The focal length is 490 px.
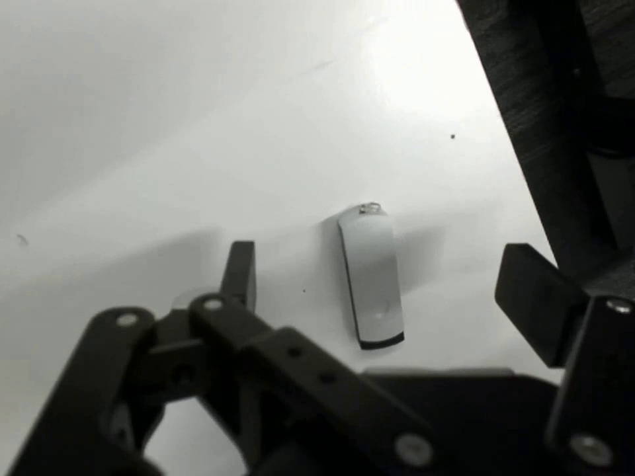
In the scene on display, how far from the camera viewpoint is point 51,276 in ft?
0.53

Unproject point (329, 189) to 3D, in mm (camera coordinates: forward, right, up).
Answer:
(166, 4, 17)

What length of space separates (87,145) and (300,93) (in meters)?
0.07

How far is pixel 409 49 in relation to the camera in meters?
0.15

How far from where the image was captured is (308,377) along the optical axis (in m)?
0.08

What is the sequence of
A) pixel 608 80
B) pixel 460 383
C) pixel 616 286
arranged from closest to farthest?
pixel 460 383 < pixel 608 80 < pixel 616 286

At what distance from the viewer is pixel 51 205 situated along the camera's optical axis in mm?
153

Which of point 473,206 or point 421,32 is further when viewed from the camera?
point 473,206

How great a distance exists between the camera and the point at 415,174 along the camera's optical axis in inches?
6.66

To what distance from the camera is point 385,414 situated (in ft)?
0.24

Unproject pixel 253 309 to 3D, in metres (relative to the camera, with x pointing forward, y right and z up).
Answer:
(0.136, -0.018, -0.020)

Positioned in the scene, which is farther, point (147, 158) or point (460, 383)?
point (147, 158)

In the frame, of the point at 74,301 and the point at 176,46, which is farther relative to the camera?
the point at 74,301

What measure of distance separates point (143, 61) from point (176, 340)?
3.41 inches

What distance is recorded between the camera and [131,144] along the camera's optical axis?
0.15m

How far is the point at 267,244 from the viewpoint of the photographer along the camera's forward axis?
16.9 cm

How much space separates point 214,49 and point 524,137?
1.00 metres

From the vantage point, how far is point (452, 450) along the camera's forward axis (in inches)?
2.99

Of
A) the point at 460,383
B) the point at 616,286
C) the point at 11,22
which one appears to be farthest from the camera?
the point at 616,286

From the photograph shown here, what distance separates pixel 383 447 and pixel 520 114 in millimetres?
1058

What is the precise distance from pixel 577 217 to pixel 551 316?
1.11 m

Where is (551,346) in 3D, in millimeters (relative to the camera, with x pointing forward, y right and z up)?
(135, 63, -29)

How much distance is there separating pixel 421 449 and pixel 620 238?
117.1 cm
